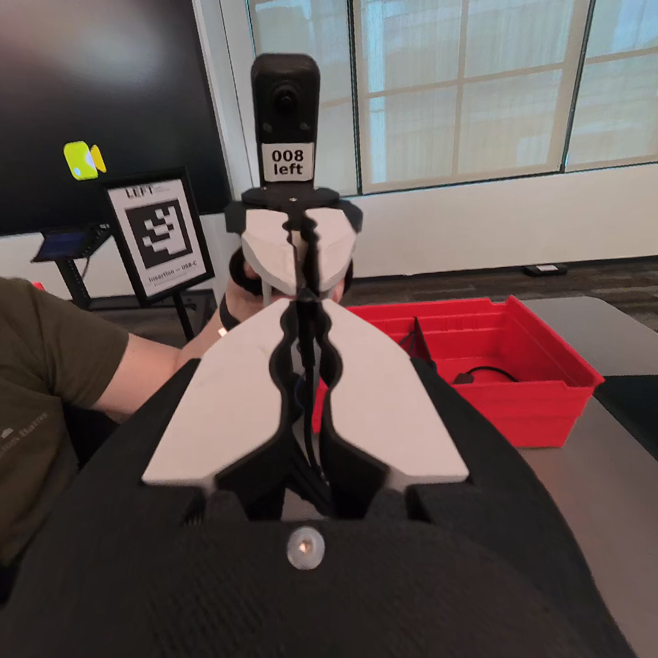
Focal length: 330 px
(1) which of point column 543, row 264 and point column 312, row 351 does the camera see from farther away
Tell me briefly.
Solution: The more distant is point column 543, row 264.
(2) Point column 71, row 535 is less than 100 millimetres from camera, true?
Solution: Yes
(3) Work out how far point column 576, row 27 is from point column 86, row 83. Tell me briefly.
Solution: The distance is about 2972 millimetres.
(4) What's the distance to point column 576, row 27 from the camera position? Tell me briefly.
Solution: Roughly 2214 millimetres from the viewpoint.
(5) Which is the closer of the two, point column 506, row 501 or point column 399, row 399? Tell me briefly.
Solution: Pretty sure it's point column 506, row 501.
